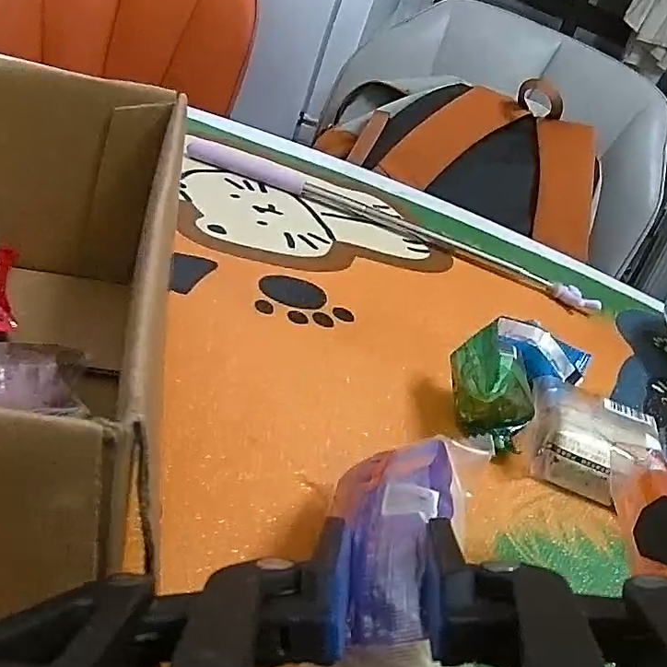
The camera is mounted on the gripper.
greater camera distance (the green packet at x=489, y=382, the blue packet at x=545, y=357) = the blue packet
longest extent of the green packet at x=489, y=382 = 55 millimetres
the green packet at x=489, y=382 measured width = 34 millimetres
